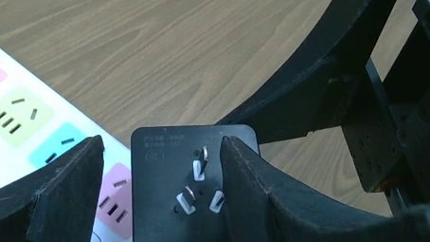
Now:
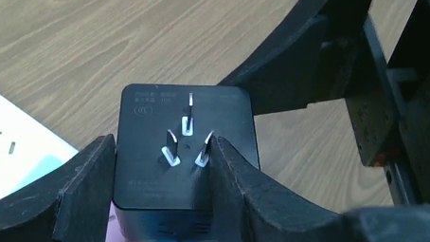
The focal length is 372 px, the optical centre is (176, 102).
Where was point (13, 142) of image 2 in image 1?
[35, 109]
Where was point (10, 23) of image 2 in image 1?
[31, 5]
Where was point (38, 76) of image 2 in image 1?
[55, 55]
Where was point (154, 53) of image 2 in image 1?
[163, 43]
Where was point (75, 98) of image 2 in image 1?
[89, 77]
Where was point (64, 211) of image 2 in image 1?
on the gripper
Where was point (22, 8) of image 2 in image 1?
out of view
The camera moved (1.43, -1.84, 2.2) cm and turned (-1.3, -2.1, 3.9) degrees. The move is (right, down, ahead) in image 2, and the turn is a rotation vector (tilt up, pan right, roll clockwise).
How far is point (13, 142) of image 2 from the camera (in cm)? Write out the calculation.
Same point in image 1: (35, 109)
Lens distortion: small
Without the rotation = (35, 109) rotated by (1.3, 2.1, -3.9) degrees = (51, 110)
Parallax in x = 51 − 13 = 38 px
Pixels from centre = 51 − 176 = -125 px
Depth = (focal length × move right − pixels from centre × move ahead) ÷ parallax = (372 × 1.43 − (-125) × 2.2) ÷ 38 = (531.96 − (-275)) ÷ 38 = 806.96 ÷ 38 = 21.2 cm
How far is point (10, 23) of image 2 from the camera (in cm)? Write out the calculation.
Same point in image 1: (31, 5)
Lens distortion: small
Without the rotation = (31, 5) rotated by (1.3, 2.1, -3.9) degrees = (39, 7)
Parallax in x = 39 − 10 = 29 px
Pixels from centre = 39 − 176 = -137 px
Depth = (focal length × move right − pixels from centre × move ahead) ÷ parallax = (372 × 1.43 − (-137) × 2.2) ÷ 29 = (531.96 − (-301.4)) ÷ 29 = 833.36 ÷ 29 = 28.7 cm
